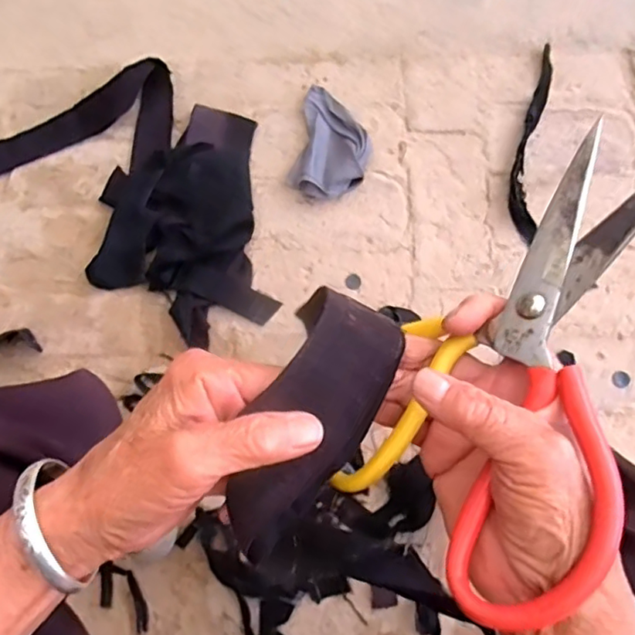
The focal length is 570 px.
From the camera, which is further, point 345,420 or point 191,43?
point 191,43

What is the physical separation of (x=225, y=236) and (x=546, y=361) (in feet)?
1.948

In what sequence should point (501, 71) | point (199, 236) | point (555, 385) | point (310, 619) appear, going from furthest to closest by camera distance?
point (501, 71)
point (199, 236)
point (310, 619)
point (555, 385)

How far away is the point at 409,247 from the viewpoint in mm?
801

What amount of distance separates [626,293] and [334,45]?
23.00 inches

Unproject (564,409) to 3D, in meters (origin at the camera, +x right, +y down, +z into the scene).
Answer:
(0.102, 0.038, 0.234)

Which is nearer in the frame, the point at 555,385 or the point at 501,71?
the point at 555,385

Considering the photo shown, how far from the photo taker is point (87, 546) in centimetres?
24.7

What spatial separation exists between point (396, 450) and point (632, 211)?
151 mm

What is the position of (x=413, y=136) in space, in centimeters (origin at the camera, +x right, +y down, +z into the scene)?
(14.5, -27.4, 85.9)

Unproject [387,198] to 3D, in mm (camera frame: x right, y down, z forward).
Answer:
(101, -172, 825)

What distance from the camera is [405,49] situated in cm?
90.7

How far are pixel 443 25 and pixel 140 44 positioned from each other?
1.618ft

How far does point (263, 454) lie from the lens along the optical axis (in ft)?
0.771

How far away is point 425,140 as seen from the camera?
2.802 ft

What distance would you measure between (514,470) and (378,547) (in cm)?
14.2

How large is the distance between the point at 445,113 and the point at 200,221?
0.408m

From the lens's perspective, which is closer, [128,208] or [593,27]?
[128,208]

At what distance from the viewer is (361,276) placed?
0.796m

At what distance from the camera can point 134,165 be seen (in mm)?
851

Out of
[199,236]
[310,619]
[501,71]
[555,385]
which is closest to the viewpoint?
[555,385]

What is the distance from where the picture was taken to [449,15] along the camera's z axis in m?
0.920

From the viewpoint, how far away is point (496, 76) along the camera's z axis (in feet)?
2.885
